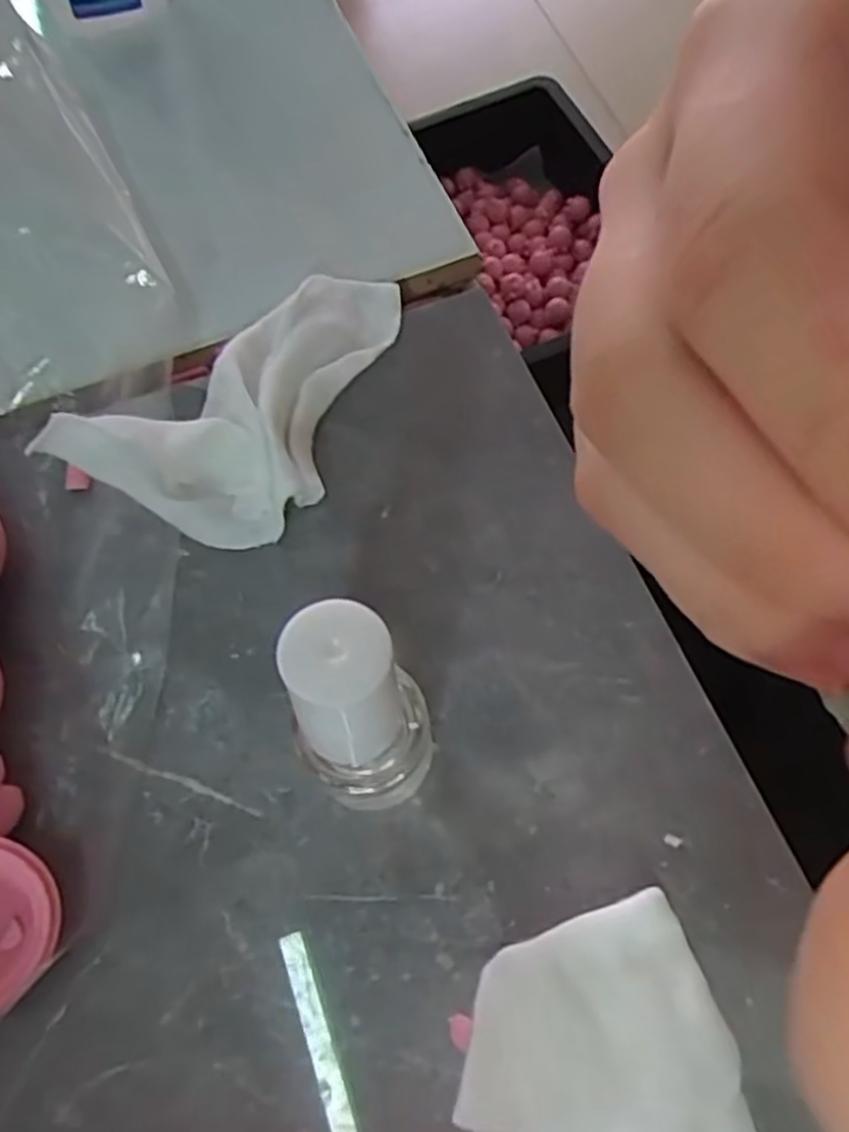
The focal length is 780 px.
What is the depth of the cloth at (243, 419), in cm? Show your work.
Edges: (66, 462), (398, 285)
True span ≈ 8.4 cm
Apparent span = √((398 − 66)² + (462 − 285)²) = 376 px
Depth = focal length × true span ÷ apparent span = 780 × 8.4 ÷ 376 = 17.4 cm
